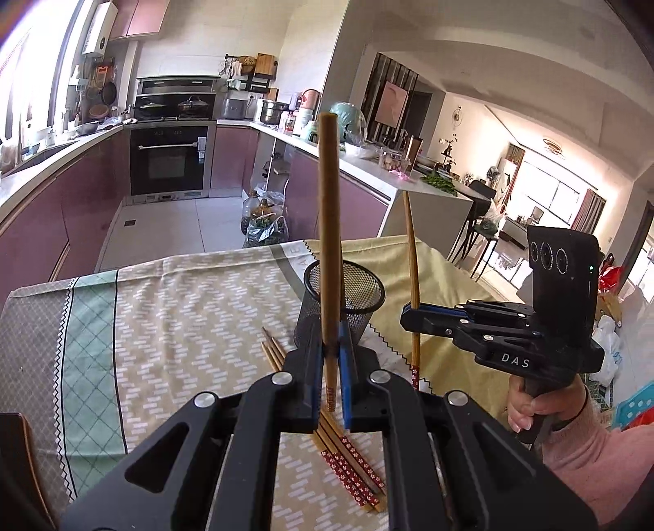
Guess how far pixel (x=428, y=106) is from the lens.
About 12.1 feet
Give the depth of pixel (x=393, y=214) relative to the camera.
About 2.7 feet
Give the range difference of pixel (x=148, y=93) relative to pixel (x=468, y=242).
About -3.3 feet
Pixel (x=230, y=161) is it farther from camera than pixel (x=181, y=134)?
Yes
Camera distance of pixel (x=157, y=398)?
About 0.6 feet
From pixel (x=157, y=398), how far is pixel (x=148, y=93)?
About 9.2 feet
